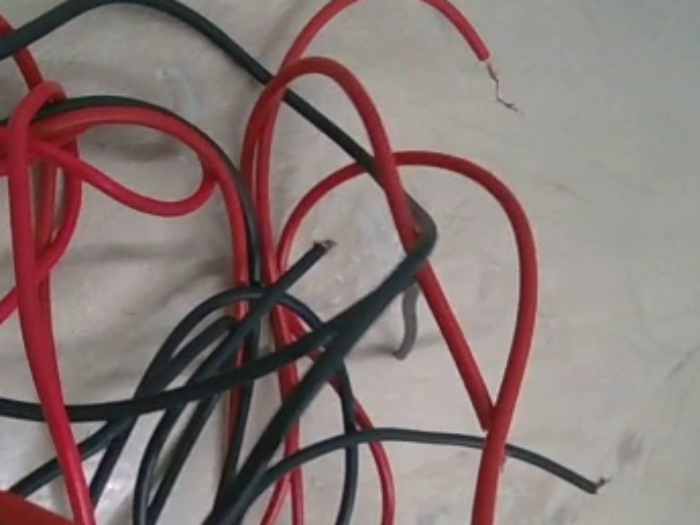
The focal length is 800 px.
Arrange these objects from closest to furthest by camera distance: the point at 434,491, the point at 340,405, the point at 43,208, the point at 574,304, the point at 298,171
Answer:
the point at 43,208
the point at 298,171
the point at 340,405
the point at 434,491
the point at 574,304

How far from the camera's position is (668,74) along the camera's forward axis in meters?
0.334

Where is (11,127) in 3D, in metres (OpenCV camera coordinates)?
(-0.058, -0.023, 0.131)

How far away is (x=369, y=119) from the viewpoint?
0.191 meters

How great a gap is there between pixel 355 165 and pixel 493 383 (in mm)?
106

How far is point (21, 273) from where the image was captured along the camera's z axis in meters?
0.137

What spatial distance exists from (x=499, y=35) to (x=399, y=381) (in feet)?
0.355

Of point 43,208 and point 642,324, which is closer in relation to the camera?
point 43,208

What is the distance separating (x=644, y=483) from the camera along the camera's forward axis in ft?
1.244

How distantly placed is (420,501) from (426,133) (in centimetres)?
11.6

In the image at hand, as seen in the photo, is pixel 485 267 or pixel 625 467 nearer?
pixel 485 267

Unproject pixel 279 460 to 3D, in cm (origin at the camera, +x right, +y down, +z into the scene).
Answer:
(-1.8, 5.1, 20.0)

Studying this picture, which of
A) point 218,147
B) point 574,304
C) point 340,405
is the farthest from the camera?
point 574,304

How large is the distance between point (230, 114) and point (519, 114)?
4.56 inches

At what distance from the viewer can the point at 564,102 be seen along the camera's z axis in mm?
283

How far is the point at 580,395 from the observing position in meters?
0.323

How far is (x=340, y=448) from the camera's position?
8.44 inches

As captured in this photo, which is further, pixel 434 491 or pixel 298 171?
pixel 434 491

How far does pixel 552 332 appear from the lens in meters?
0.300

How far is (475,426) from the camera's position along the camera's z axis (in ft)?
0.895

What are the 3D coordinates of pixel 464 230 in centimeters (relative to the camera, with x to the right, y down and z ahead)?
(3.5, -0.9, 25.4)

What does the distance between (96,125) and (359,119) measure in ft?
0.271
